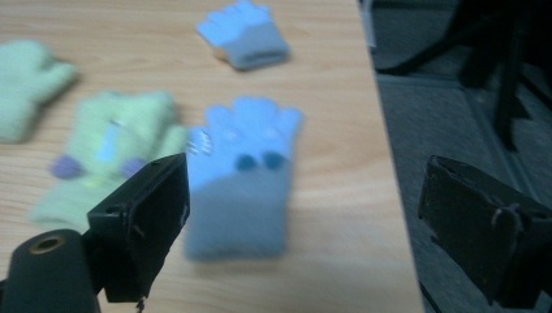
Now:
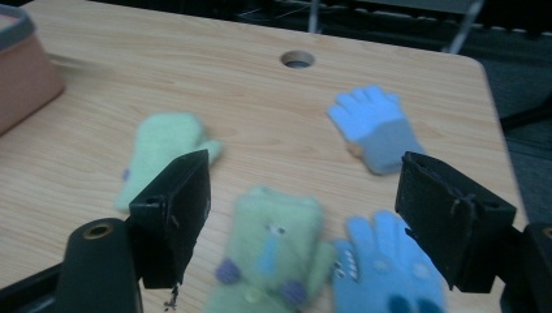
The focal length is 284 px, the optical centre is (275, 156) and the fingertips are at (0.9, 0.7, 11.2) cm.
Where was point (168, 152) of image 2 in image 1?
[6, 80]
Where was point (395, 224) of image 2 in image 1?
[251, 104]
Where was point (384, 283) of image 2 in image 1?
[235, 149]
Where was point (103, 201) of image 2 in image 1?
out of view
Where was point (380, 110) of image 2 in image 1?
[250, 19]
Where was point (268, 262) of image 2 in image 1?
[111, 151]
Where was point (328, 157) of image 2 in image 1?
[195, 65]
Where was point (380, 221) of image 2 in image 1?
[238, 104]
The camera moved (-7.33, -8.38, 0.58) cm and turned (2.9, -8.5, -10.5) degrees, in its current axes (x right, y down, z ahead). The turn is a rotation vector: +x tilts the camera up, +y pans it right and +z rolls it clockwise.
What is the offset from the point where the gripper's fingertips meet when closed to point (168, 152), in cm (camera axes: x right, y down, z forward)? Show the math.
Same point in image 1: (6, 80)
Lens distortion: small
Corrected for the turn = (6, 80) rotated by (-2.9, 8.5, 10.5) degrees = (94, 65)
Parallax in y = 65 - 152 = -87 px
Pixels from centre = 65 - 156 = -91 px
Depth = (focal length * move down - pixels from centre * move ahead) / parallax = (284 * (-8.38) - (-91) * 0.58) / (-87) = (-2379.92 - (-52.78)) / (-87) = -2327.14 / (-87) = 26.7 cm
Right of the camera = (x - centre x) * depth / focal length = (168 - 275) * 26.7 / 284 = -10.1 cm
Down from the camera = (y - centre y) * depth / focal length = (152 - 156) * 26.7 / 284 = -0.4 cm
From the fingertips = (right, down, depth) - fingertips = (-10.1, -0.4, 26.7) - (0.9, 0.7, 11.2) = (-11.0, -1.1, 15.5) cm
Between the fingers? no
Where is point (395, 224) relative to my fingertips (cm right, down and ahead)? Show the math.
Same point in image 1: (251, 104)
Lens distortion: small
Corrected for the turn = (251, 104) rotated by (-2.9, 8.5, 10.5) degrees = (302, 119)
Parallax in y = 119 - 224 = -105 px
Pixels from centre = 119 - 156 = -37 px
Depth = (focal length * move down - pixels from centre * move ahead) / parallax = (284 * (-8.38) - (-37) * 0.58) / (-105) = (-2379.92 - (-21.46)) / (-105) = -2358.46 / (-105) = 22.5 cm
Right of the camera = (x - centre x) * depth / focal length = (395 - 275) * 22.5 / 284 = 9.5 cm
Down from the camera = (y - centre y) * depth / focal length = (224 - 156) * 22.5 / 284 = 5.4 cm
From the fingertips = (right, down, depth) - fingertips = (9.5, 5.4, 22.5) - (0.9, 0.7, 11.2) = (8.6, 4.7, 11.3) cm
Between the fingers? no
